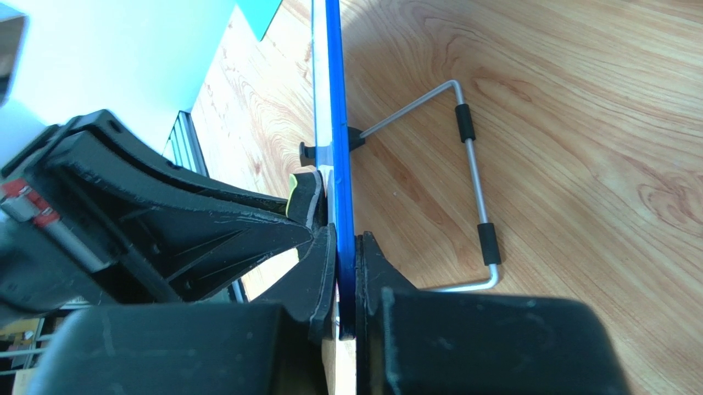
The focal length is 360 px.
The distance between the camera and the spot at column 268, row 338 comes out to 36 mm.
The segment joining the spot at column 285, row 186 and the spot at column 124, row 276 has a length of 262 mm.
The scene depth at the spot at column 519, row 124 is 227 mm.
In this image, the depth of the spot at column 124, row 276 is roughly 168 mm.
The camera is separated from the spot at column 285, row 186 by 424 mm.
